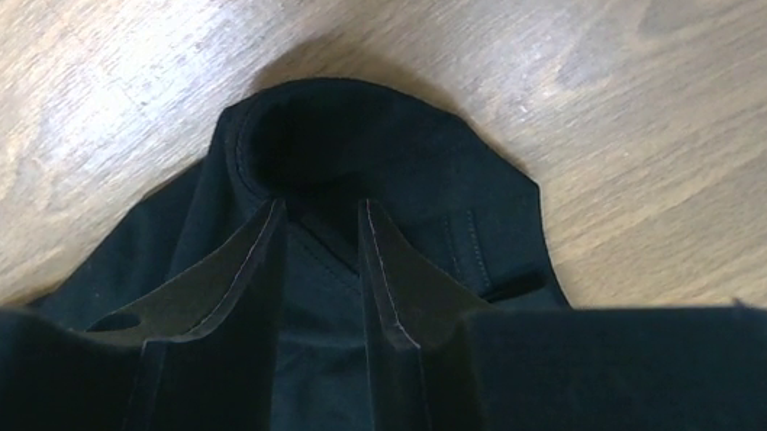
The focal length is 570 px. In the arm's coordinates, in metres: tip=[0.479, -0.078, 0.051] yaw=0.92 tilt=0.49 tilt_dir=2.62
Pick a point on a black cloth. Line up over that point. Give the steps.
Black cloth: pixel (321, 145)
Spot straight below the gripper: (329, 167)
Gap right in the picture: about -0.003 m
Gap up in the picture: about 0.007 m
Picture right, in the arm's axes = (cos(yaw), sin(yaw)) = (cos(0.92), sin(0.92)) = (0.606, 0.796)
Picture up, in the arm's axes = (-sin(yaw), cos(yaw)) = (-0.796, 0.606)
Move = gap right * picture right + gap up * picture up = -0.003 * (0.606, 0.796) + 0.007 * (-0.796, 0.606) = (-0.007, 0.002) m
Target = tip + move = (0.479, -0.078) + (-0.007, 0.002) = (0.472, -0.076) m
Distance to move = sqrt((-0.007)^2 + 0.002^2) = 0.007 m
Lined up to begin with (within 0.02 m)? 0.007 < 0.02, so yes
